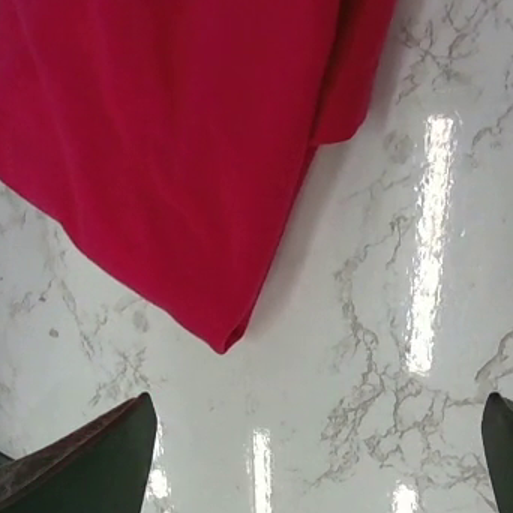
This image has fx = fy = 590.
> Please report the distance between the lens and the cloth near (165,104).
The cloth near (165,104) appears at a camera distance of 0.240 m.
> lateral offset of the cloth near (165,104) from the gripper fingers?
The side-to-side move that centers the gripper on the cloth near (165,104) is 0.062 m left.
